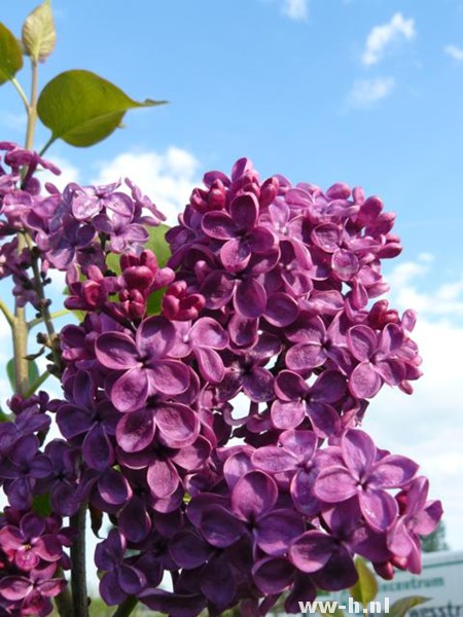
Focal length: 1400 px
additional distance the green leaf at (83, 107) beyond the individual lilac floret at (365, 479) = 128 millimeters
depth at the spot at pixel (308, 412) = 341 millimeters
camera range to the spot at pixel (294, 217) = 370 millimeters
the spot at pixel (35, 40) observed depth = 485 millimeters
3D dist the green leaf at (83, 107) to the spot at pixel (79, 128) = 10 millimeters
depth of the spot at pixel (79, 128) = 458 millimeters
3D dist the individual lilac floret at (365, 479) to the spot at pixel (308, 412) = 27 millimeters
